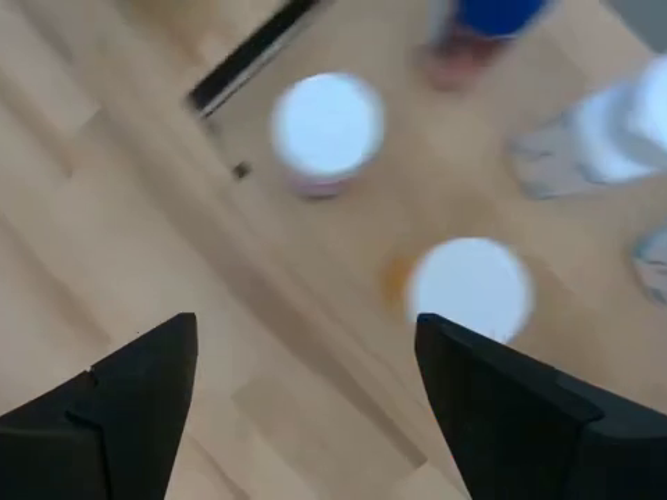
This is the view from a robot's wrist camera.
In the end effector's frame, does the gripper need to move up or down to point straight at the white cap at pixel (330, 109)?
up
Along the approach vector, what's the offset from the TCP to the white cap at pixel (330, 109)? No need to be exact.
3 in
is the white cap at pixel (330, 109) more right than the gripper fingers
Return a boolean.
true
